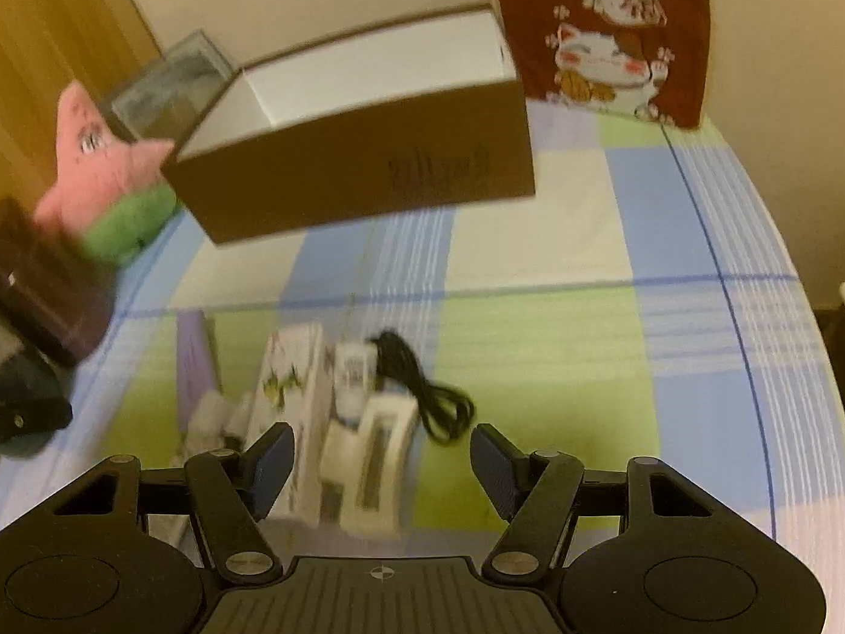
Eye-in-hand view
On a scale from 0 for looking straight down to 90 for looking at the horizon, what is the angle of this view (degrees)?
39 degrees
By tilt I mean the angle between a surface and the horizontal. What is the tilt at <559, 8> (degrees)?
88 degrees
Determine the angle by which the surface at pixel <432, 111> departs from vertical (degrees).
1 degree
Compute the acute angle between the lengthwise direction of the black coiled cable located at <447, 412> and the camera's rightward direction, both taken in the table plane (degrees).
53 degrees
